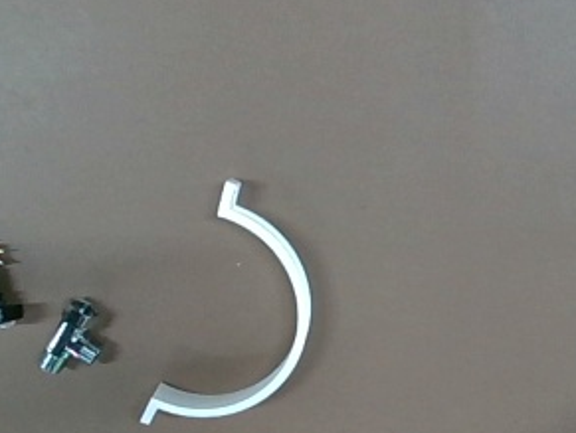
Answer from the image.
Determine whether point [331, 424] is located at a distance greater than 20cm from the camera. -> yes
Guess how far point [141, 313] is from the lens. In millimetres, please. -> about 575mm
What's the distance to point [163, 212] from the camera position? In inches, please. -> about 22.1in
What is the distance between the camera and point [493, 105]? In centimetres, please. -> about 52.6cm
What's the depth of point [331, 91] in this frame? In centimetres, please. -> about 53.6cm
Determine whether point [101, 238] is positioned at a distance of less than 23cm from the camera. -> no
